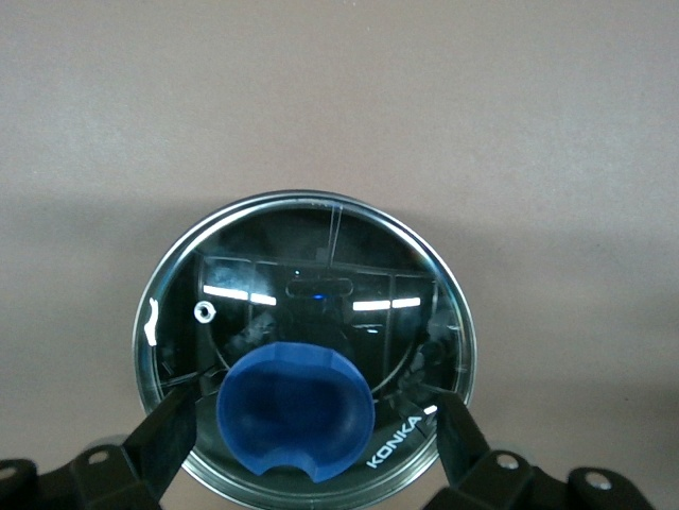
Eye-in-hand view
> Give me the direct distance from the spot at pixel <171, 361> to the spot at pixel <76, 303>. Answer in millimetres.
128 mm
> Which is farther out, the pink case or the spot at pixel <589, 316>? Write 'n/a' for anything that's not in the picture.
n/a
